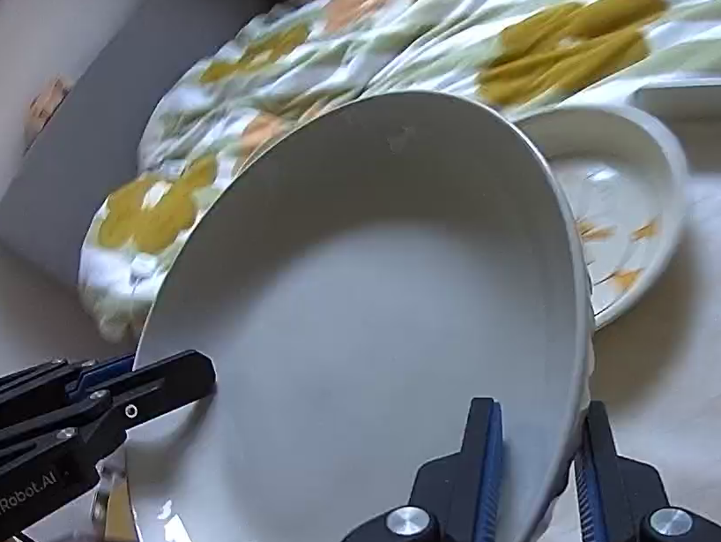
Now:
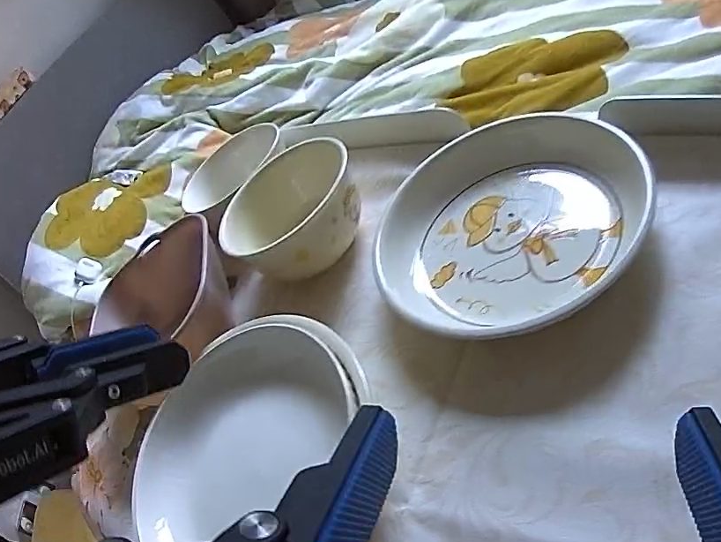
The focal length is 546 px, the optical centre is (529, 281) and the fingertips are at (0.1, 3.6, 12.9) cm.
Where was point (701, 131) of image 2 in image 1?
out of view
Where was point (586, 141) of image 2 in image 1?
[614, 133]
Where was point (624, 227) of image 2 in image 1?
[660, 225]
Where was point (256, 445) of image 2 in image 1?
[300, 447]
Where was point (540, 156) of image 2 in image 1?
[569, 148]
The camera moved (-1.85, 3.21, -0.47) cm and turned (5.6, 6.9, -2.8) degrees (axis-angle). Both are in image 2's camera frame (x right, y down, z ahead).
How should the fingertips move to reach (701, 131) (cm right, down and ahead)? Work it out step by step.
In image 1: out of view, so can't triangulate
Depth by eye ≈ 33.3 cm
Right of the camera ≈ 11.1 cm
Down from the camera ≈ -9.7 cm
From the fingertips = (right, down, depth) − fingertips = (11.1, -9.7, 33.3) − (0.1, 3.6, 12.9) = (11.0, -13.3, 20.4) cm
If I closed now, would that point be between the fingertips? no
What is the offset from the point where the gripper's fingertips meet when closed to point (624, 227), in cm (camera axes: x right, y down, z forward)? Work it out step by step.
In image 1: (660, 225)
Lens distortion: small
With the camera's turn undone = (660, 225) rotated by (-5.6, -6.9, 2.8) degrees = (593, 284)
Shift in y = 284 − 227 = 57 px
Pixels from centre = 284 − 281 = 3 px
Depth = (focal length × move down − pixels from centre × move ahead) / shift = (546 × 3.21 − 3 × (-0.47)) / 57 = (1752.66 − (-1.41)) / 57 = 1754.07 / 57 = 30.8 cm
Right of the camera = (x − centre x) × depth / focal length = (624 − 529) × 30.8 / 546 = 5.4 cm
Down from the camera = (y − centre y) × depth / focal length = (227 − 281) × 30.8 / 546 = -3.0 cm
From the fingertips = (right, down, depth) − fingertips = (5.4, -3.0, 30.8) − (0.1, 3.6, 12.9) = (5.3, -6.6, 17.9) cm
If I closed now, would that point be between the fingertips? no
